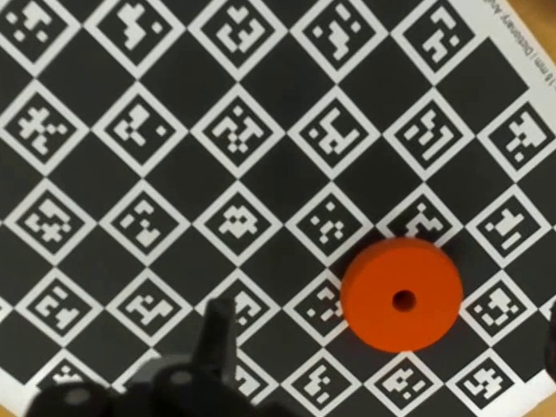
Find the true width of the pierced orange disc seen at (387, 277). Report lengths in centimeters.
3.7 centimeters
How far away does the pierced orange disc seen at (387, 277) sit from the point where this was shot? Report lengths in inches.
6.9 inches
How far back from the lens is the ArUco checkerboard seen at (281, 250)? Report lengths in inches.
7.2 inches
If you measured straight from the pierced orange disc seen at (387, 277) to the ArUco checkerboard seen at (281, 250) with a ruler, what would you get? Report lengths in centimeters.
3.4 centimeters
